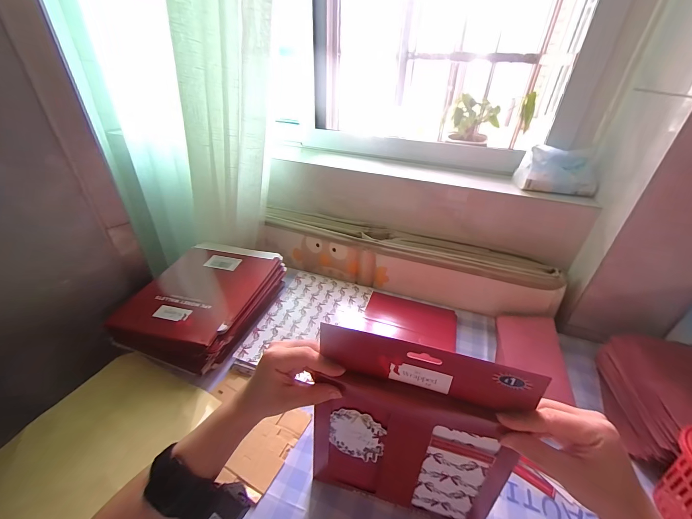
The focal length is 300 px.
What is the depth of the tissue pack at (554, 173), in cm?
61.5
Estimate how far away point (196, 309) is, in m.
0.555
